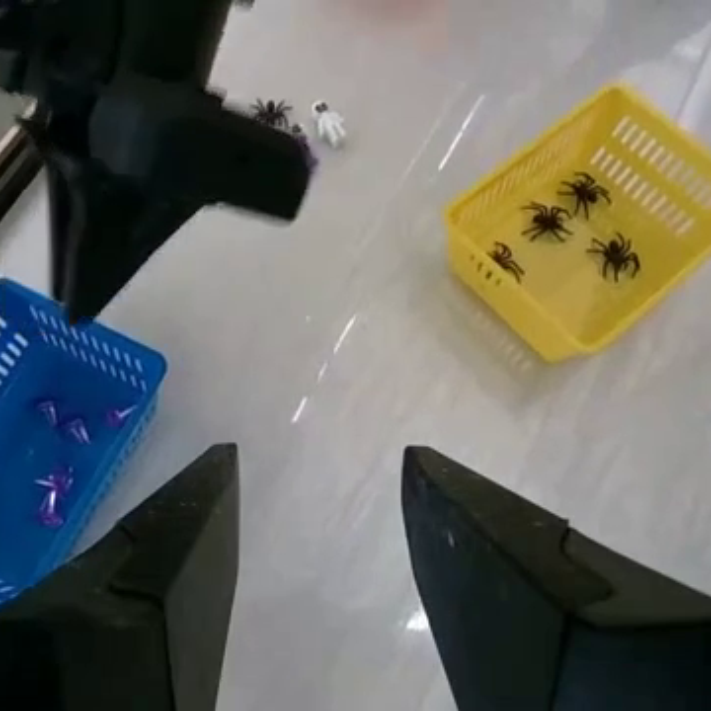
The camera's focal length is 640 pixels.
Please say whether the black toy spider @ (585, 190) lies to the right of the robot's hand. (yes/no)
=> yes
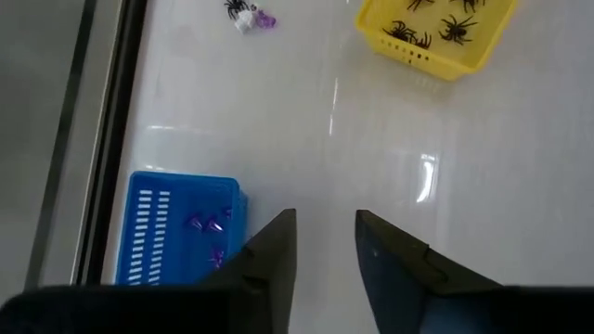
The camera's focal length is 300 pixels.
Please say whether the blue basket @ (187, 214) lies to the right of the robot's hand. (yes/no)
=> no
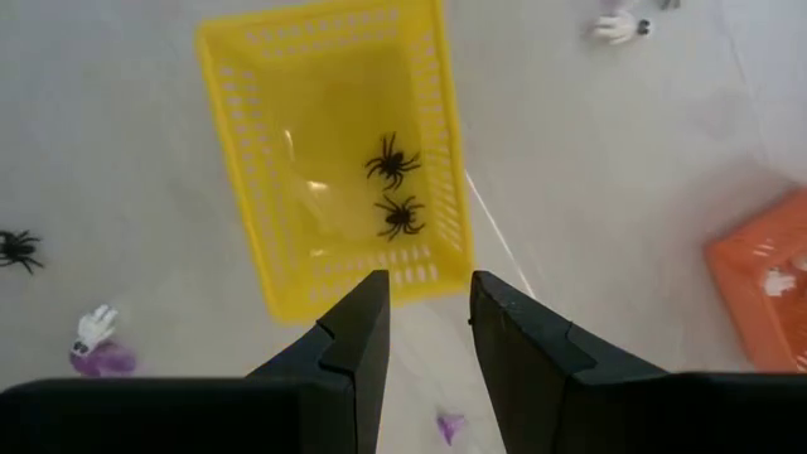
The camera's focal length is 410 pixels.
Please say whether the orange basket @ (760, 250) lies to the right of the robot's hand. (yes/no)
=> yes
